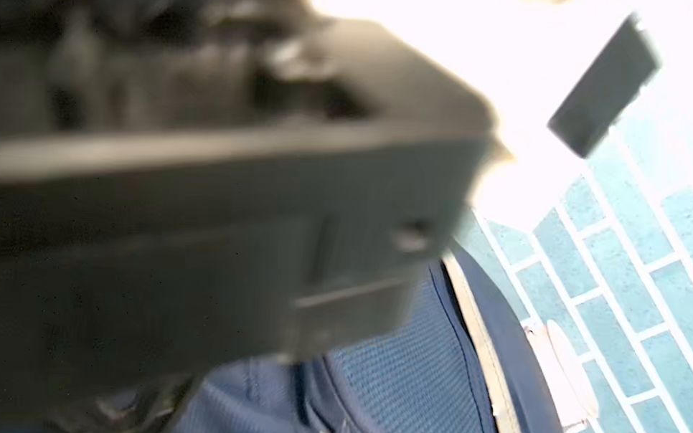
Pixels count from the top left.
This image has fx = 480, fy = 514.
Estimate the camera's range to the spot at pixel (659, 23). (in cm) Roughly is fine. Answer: 51 cm
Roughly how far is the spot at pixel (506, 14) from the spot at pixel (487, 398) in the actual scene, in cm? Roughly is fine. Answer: 19 cm
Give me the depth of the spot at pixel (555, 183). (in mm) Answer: 112 mm
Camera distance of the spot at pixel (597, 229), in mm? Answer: 559 mm
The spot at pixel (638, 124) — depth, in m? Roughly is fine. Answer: 0.53 m
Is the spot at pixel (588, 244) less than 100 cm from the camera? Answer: Yes
